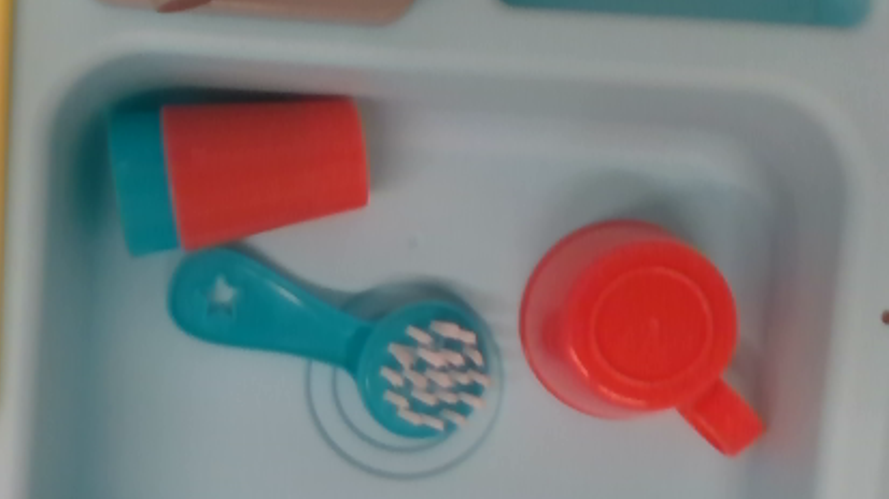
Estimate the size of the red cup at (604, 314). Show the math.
Physical span ≈ 6.2 cm
Edge pixels: (525, 291), (732, 352)
Apparent span = √((732 - 525)² + (352 - 291)²) = 216 px
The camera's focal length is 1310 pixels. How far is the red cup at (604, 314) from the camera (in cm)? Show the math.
Depth = focal length × physical span / apparent span = 1310 × 6.2 / 216 = 37.6 cm
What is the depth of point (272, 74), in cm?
34.7
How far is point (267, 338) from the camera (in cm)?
38.6
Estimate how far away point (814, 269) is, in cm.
34.5
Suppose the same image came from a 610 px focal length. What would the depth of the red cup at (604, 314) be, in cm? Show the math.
Depth = focal length × physical span / apparent span = 610 × 6.2 / 216 = 17.5 cm
